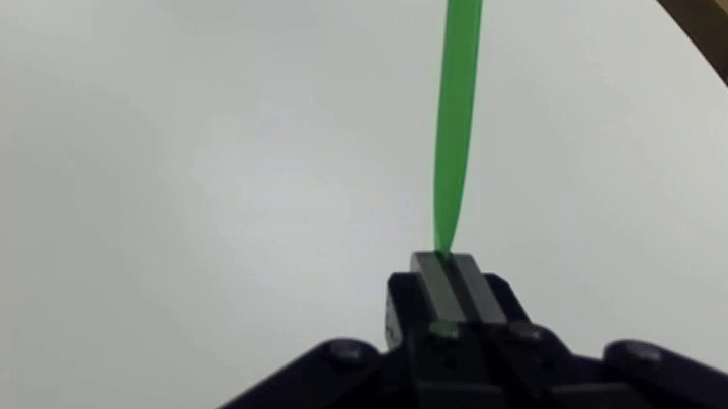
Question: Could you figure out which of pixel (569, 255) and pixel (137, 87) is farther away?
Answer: pixel (569, 255)

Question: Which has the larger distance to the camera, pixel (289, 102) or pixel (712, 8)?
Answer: pixel (712, 8)

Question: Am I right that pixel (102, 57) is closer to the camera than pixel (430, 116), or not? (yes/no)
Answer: Yes.

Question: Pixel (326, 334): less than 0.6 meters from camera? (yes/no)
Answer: Yes.

